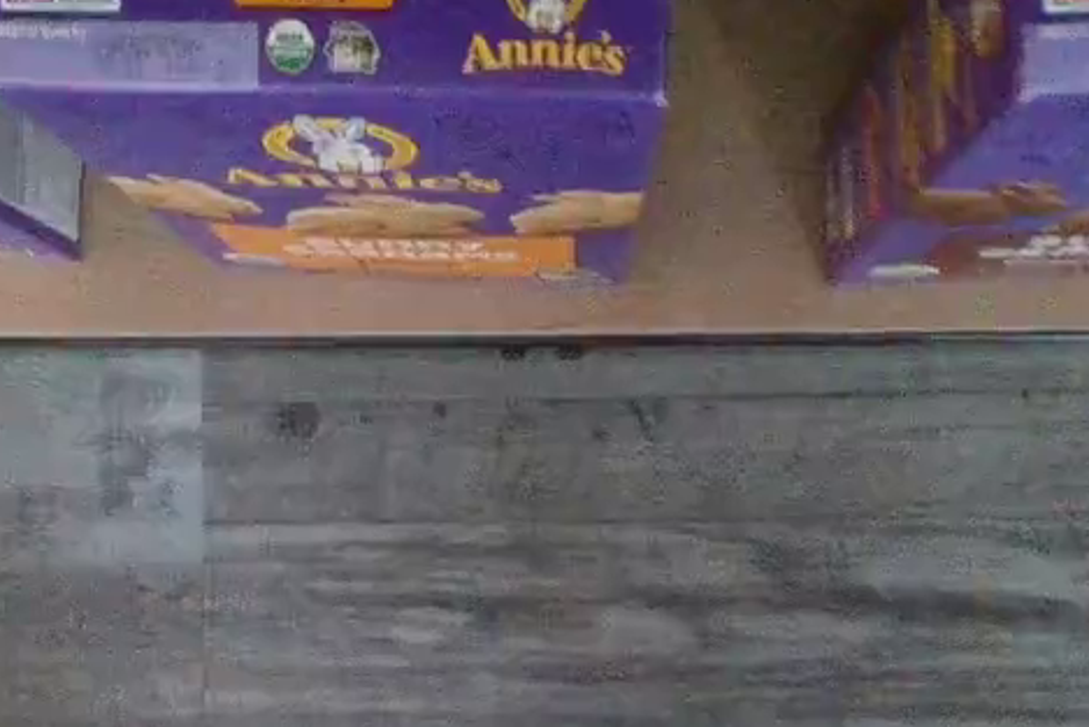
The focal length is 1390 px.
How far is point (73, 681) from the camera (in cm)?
55.8
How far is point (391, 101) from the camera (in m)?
0.281
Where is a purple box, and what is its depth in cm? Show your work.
Pixel: (442, 117)
Opposite edges: (38, 118), (660, 118)
Apparent span = 660 - 38 = 622 px
Real span ≈ 13.2 cm
Depth = focal length * real span / apparent span = 1390 * 13.2 / 622 = 29.5 cm
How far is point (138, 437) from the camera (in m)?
0.557
